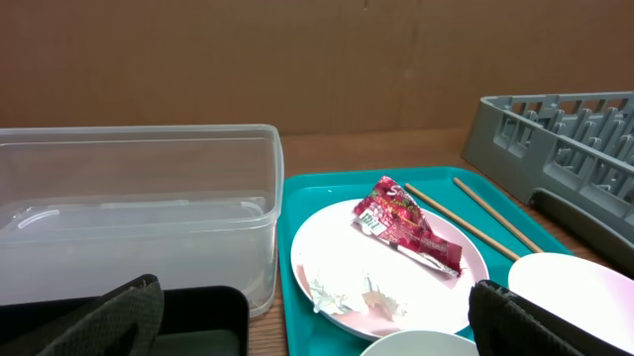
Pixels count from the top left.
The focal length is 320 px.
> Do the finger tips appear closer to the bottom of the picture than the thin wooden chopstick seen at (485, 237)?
Yes.
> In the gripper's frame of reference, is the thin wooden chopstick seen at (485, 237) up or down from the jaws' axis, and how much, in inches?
Down by 5.8 in.
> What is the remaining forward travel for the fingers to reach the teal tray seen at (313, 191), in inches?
12.5 in.
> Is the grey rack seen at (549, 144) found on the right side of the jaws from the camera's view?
Yes.
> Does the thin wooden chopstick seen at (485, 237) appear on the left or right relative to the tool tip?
Right.
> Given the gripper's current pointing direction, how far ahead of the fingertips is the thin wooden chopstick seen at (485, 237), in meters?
0.226 m.
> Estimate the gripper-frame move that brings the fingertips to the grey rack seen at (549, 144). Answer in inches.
Right by 11.6 in, down by 2.6 in and forward by 12.3 in.
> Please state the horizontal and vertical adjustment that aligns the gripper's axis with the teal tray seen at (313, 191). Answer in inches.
Left by 0.2 in and down by 5.4 in.
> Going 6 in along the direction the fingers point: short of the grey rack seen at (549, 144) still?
Yes.
